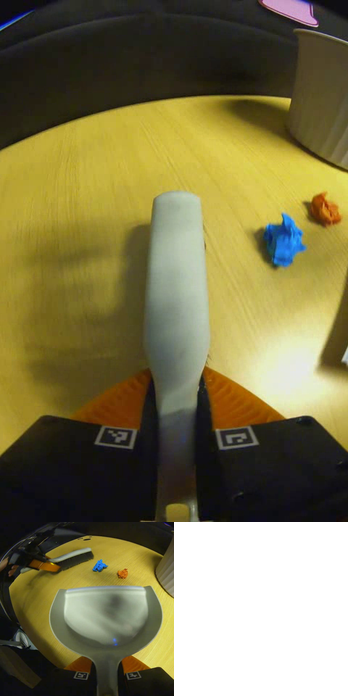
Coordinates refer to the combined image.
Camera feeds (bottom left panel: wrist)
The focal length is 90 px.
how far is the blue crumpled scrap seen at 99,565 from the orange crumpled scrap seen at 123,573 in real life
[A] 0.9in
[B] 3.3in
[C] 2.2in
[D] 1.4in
B
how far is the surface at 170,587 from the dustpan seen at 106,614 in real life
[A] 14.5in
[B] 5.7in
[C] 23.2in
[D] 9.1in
D
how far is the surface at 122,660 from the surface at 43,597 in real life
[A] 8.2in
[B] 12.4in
B
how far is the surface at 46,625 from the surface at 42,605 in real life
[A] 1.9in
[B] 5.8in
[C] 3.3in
C
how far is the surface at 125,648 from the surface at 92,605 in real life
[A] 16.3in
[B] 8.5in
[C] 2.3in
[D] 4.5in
D
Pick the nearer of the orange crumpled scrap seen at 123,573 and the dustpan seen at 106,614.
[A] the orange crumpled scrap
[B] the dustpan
B
